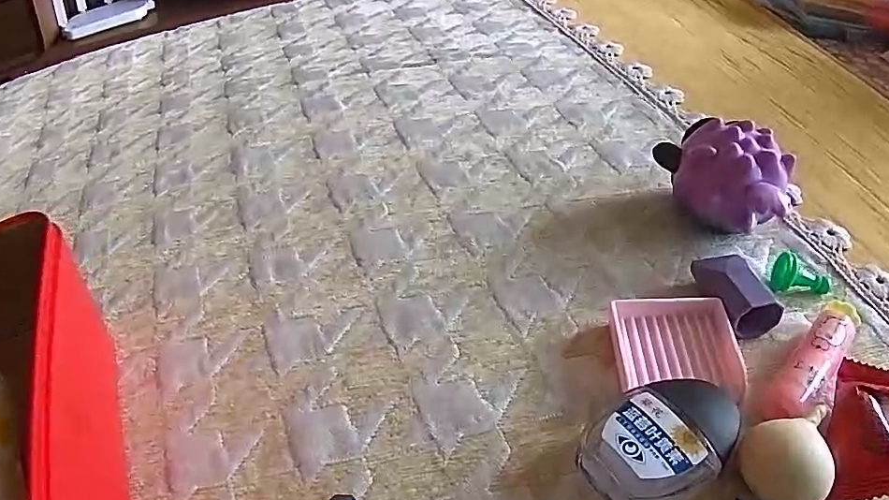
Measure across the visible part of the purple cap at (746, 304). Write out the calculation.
Physical size ≈ 3.8 cm
Endpoints: (706, 258), (769, 331)
Size in pixels = √((769 − 706)² + (331 − 258)²) = 96 px
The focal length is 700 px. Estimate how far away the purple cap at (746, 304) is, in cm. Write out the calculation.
Distance = focal length × physical size / size in pixels = 700 × 3.8 / 96 = 27.7 cm
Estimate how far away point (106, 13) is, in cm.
131.7
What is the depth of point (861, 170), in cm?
35.5
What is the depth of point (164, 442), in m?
0.21
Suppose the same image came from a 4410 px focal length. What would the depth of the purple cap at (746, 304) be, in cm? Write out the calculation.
Distance = focal length × physical size / size in pixels = 4410 × 3.8 / 96 = 174.6 cm
